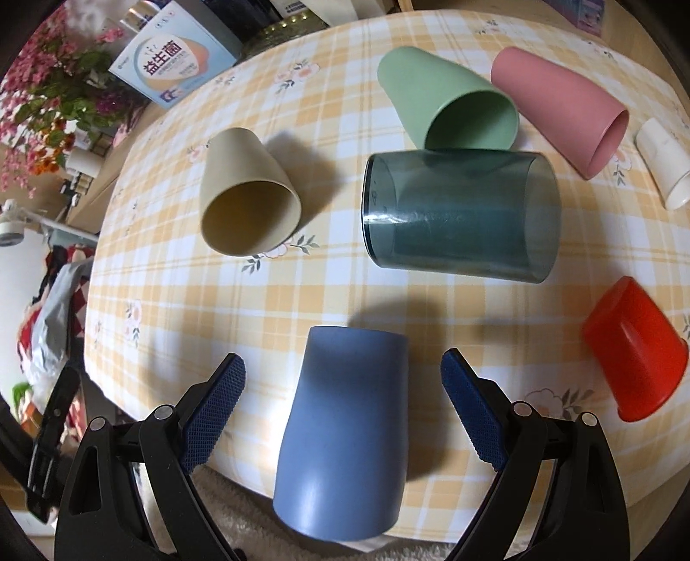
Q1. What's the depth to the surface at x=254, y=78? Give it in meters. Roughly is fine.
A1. 0.29

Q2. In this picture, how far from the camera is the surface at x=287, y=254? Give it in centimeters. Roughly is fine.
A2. 20

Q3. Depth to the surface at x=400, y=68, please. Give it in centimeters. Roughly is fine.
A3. 13

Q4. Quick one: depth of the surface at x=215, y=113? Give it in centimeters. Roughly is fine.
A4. 30

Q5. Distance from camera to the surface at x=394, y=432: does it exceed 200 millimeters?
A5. no

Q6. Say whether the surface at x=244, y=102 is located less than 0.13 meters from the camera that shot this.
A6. no

